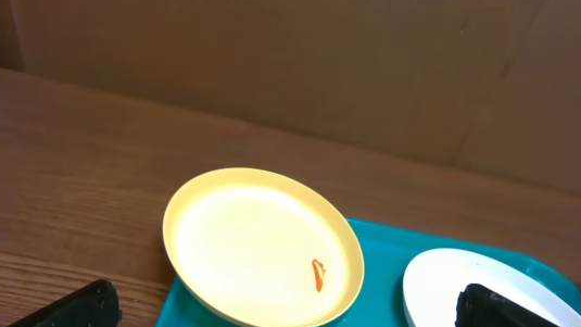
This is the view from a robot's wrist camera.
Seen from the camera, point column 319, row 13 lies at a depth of 53 cm.
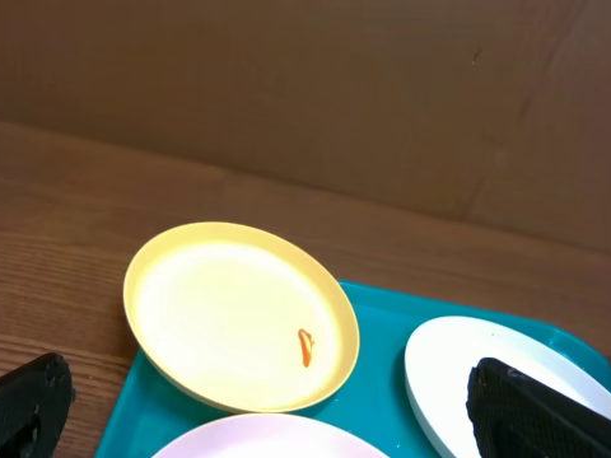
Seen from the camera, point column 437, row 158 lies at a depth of 61 cm.
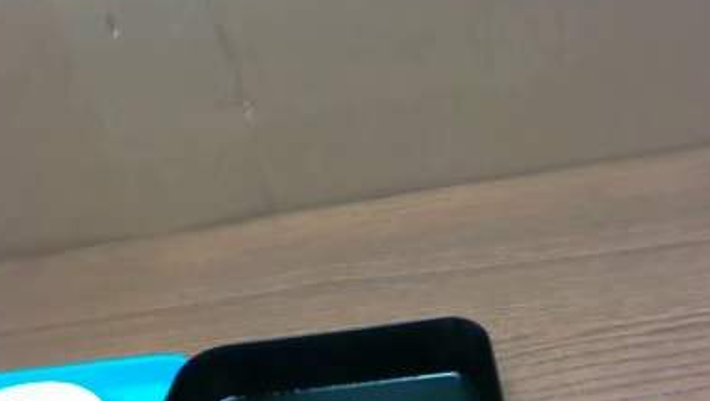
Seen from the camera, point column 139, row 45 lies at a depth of 58 cm.
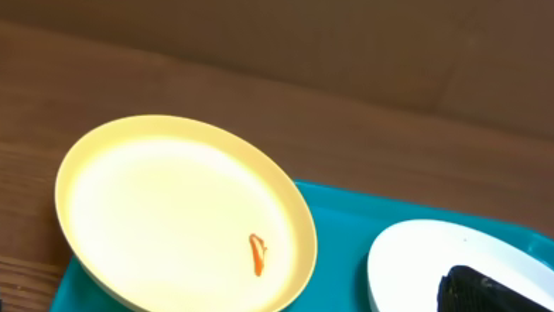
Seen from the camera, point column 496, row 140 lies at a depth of 65 cm.
